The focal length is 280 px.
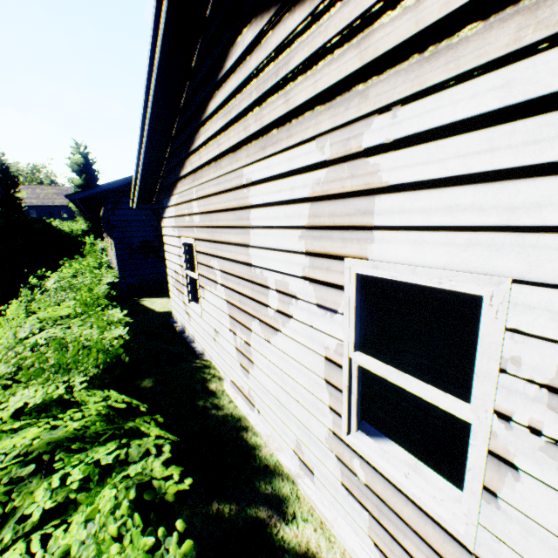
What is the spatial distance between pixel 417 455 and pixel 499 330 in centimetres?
288

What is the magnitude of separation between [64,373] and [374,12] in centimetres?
354

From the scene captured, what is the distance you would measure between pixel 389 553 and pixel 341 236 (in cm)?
250

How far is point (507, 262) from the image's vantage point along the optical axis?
1.29 meters

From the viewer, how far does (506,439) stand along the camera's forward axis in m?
1.39

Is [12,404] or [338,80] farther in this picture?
[12,404]

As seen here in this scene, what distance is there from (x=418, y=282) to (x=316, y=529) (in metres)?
2.58

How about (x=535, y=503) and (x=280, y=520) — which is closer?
(x=535, y=503)

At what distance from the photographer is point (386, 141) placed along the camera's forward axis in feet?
5.64

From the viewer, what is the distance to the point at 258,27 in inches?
106

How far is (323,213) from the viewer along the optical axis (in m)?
2.28

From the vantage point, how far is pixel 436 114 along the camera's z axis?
146cm

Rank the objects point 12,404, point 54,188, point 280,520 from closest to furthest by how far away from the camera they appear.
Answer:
point 12,404 < point 280,520 < point 54,188

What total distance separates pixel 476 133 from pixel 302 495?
348 centimetres

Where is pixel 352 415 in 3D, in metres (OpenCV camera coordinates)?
(0.63, 1.16, 2.38)

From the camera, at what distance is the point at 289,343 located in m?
3.00

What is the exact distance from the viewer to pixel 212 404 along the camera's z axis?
4262 millimetres

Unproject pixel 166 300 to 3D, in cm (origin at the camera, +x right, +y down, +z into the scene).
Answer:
(-465, 88, 1149)

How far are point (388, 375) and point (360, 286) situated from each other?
0.68 metres

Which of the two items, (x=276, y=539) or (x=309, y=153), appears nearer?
(x=309, y=153)

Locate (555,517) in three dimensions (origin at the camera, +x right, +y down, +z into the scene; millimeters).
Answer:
(1259, 1084, 1269)

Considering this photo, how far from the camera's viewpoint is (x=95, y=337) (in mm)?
2924

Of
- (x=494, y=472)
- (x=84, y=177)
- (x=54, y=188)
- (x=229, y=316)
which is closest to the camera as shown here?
(x=494, y=472)
